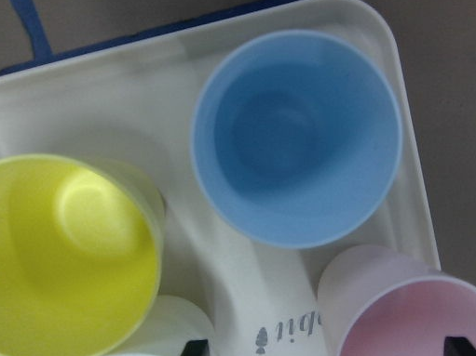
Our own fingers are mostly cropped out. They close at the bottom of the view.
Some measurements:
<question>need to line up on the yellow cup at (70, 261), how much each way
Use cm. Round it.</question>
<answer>left: 12 centimetres; up: 2 centimetres</answer>
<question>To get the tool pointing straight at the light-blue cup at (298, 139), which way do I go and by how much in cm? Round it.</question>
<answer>left: 1 centimetre; up: 8 centimetres</answer>
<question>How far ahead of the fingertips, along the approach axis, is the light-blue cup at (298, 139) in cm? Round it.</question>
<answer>around 8 centimetres</answer>
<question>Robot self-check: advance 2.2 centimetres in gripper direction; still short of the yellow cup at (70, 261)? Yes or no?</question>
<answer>yes</answer>
